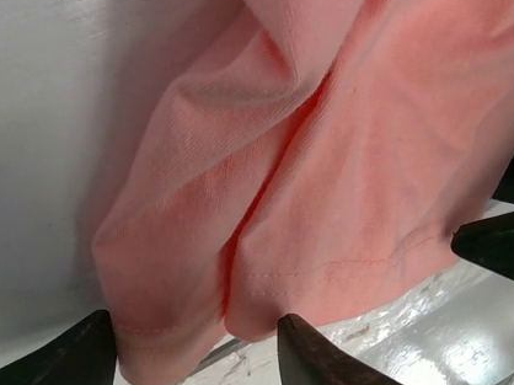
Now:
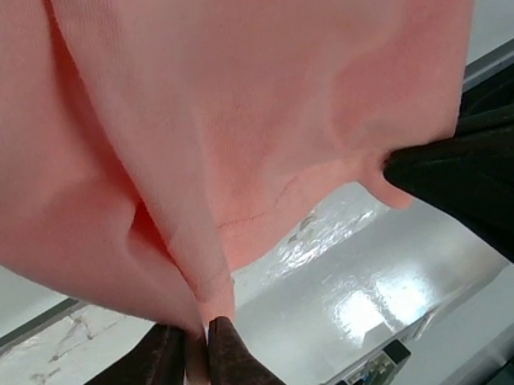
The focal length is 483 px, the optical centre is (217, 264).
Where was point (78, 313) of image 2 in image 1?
[243, 349]
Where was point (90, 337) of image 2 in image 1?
[249, 373]
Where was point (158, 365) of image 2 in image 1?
on the gripper
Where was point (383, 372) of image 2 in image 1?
out of view
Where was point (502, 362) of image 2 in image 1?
out of view
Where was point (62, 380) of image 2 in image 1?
out of view
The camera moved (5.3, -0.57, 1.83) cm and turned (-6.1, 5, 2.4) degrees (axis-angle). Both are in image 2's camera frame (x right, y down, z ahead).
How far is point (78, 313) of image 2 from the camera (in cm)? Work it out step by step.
Match in image 1: (243, 349)
Lens distortion: small
With the camera's turn undone = (243, 349) rotated by (6.1, -5, -2.4) degrees = (203, 296)
Parallax in x = 203 - 78 = 125 px
Pixels from centre = 203 - 217 = -14 px
Depth = (focal length × move right - pixels from centre × move ahead) / parallax = (483 × 5.3 - (-14) × 1.83) / 125 = (2559.9 - (-25.62)) / 125 = 2585.52 / 125 = 20.7 cm
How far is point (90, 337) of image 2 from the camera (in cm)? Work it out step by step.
Match in image 1: (249, 373)
Lens distortion: small
With the camera's turn undone = (249, 373) rotated by (6.1, -5, -2.4) degrees = (210, 319)
Parallax in x = 210 - 90 = 120 px
Pixels from centre = 210 - 217 = -7 px
Depth = (focal length × move right - pixels from centre × move ahead) / parallax = (483 × 5.3 - (-7) × 1.83) / 120 = (2559.9 - (-12.81)) / 120 = 2572.71 / 120 = 21.4 cm
